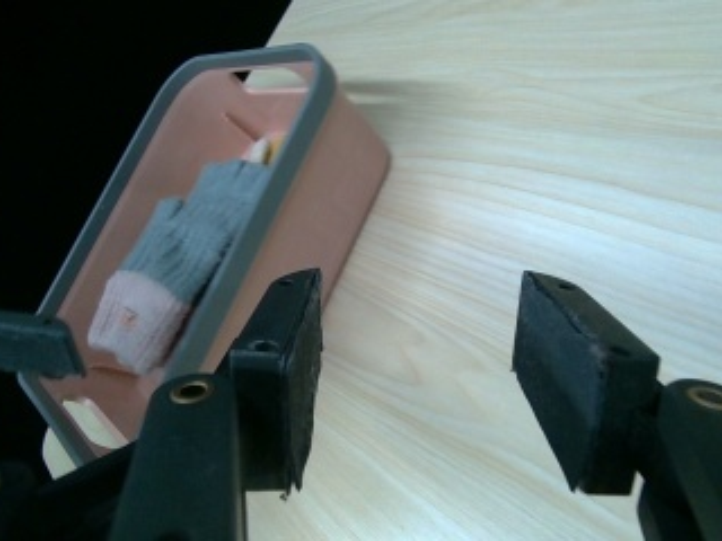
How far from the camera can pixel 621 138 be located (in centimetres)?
24.7

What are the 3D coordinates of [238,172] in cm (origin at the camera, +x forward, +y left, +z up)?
(33.8, 8.4, 6.7)

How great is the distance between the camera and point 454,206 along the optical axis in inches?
11.60

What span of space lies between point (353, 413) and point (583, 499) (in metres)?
0.128

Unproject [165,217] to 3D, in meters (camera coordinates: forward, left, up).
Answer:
(0.348, 0.138, 0.037)

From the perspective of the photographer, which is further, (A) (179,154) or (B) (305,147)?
(A) (179,154)

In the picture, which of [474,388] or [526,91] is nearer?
[474,388]

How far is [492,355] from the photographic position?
0.246 m

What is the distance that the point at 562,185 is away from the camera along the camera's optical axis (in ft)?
0.845

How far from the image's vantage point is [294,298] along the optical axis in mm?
90

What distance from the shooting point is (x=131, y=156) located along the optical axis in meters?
0.386

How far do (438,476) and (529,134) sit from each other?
195 mm

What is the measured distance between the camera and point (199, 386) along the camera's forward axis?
0.240 feet

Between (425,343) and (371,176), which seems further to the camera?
(371,176)

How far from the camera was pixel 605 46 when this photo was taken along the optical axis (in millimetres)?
272

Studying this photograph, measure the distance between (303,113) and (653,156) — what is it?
0.178 meters

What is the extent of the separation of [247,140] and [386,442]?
11.79 inches
